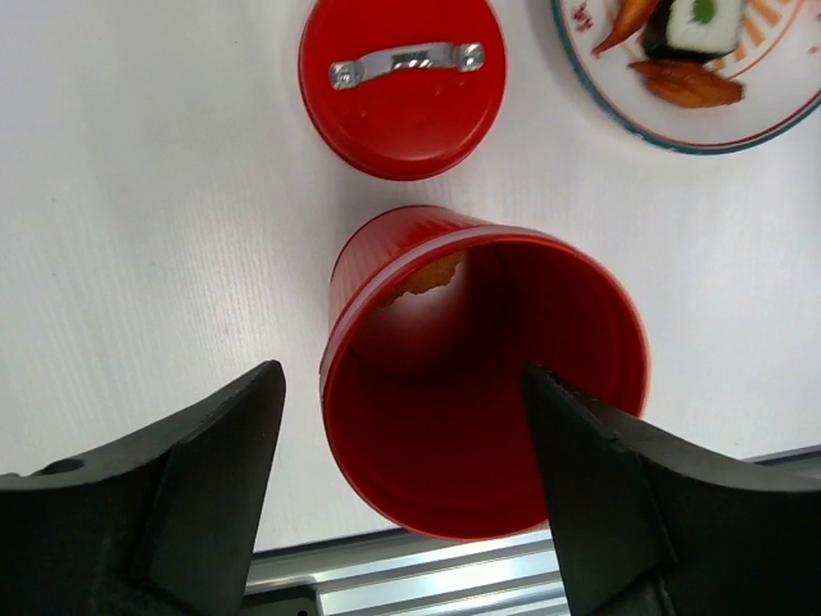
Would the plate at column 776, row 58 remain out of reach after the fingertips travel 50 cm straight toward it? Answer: No
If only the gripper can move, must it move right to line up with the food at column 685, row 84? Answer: Yes
